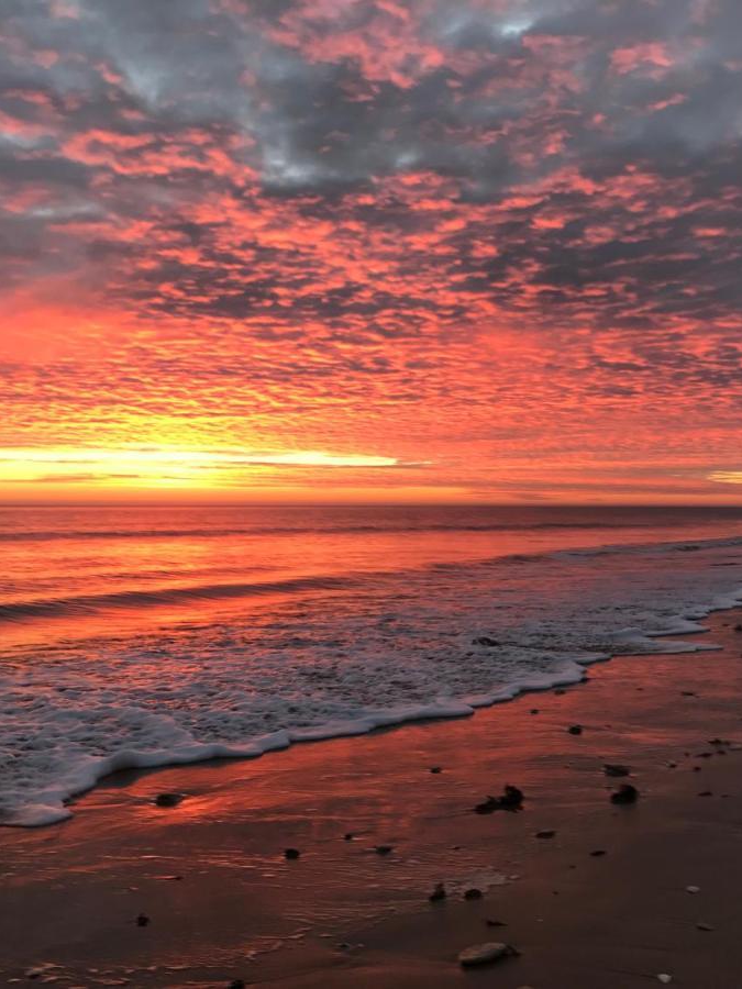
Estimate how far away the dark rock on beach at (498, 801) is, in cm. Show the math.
Edges: (474, 806), (524, 801)
True size: about 39.8 cm
Size in the image = sqrt((524 - 474)^2 + (806 - 801)^2) = 50 px
Focal length: about 810 px
Depth = focal length * true size / size in the image = 810 * 39.8 / 50 = 644.8 cm
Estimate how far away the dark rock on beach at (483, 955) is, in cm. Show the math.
Edges: (457, 962), (516, 948)
True size: about 30.8 cm
Size in the image = sqrt((516 - 457)^2 + (962 - 948)^2) = 61 px
Depth = focal length * true size / size in the image = 810 * 30.8 / 61 = 409.0 cm
